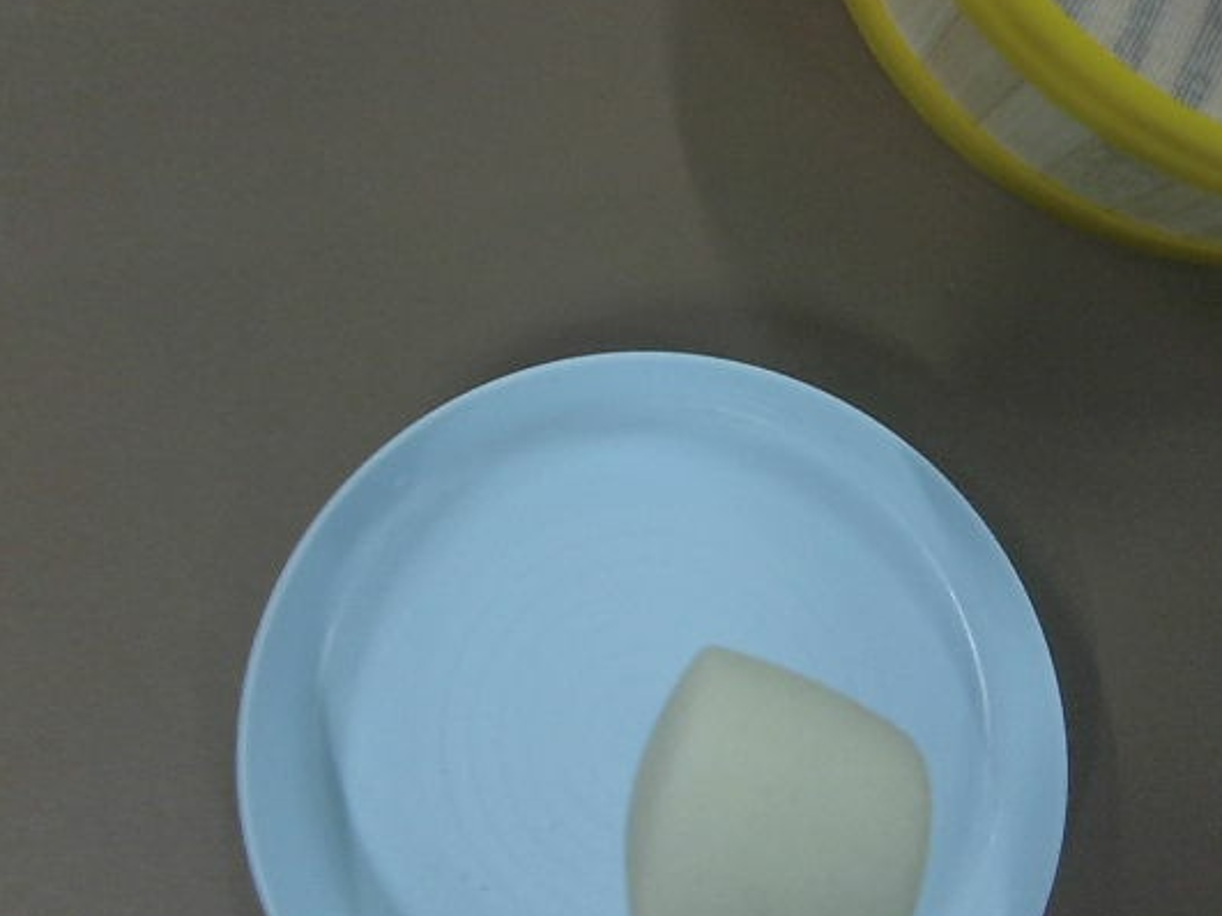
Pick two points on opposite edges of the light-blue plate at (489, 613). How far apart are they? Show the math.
Actual size ≈ 17.5 cm
Edge pixels: (254, 649), (1045, 649)
Size in the image = 1045 − 254 = 791 px
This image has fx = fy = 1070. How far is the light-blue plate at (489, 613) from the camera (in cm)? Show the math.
Depth = focal length × actual size / size in the image = 1070 × 17.5 / 791 = 23.7 cm
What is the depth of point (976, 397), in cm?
25.5
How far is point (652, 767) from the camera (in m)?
0.246
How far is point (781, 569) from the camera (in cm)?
24.9
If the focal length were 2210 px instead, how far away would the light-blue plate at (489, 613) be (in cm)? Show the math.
Depth = focal length × actual size / size in the image = 2210 × 17.5 / 791 = 48.9 cm
